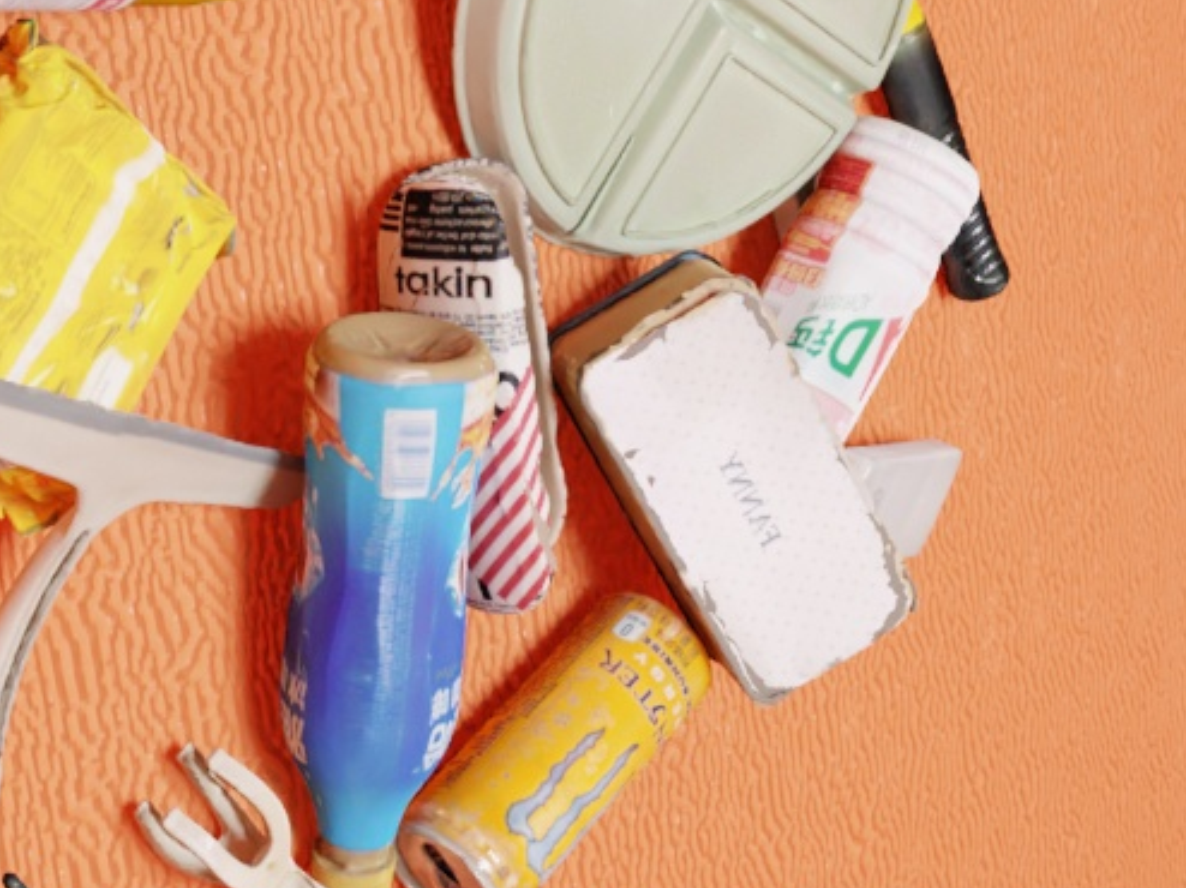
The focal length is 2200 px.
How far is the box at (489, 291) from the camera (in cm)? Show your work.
Edges: (440, 163), (507, 613)
Physical size ~ 16.9 cm
Size in the image = sqrt((507 - 440)**2 + (613 - 163)**2) = 455 px
Depth = focal length * physical size / size in the image = 2200 * 16.9 / 455 = 81.7 cm
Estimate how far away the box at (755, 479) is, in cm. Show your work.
Edges: (625, 286), (841, 664)
Physical size ~ 17.4 cm
Size in the image = sqrt((841 - 625)**2 + (664 - 286)**2) = 435 px
Depth = focal length * physical size / size in the image = 2200 * 17.4 / 435 = 88.0 cm
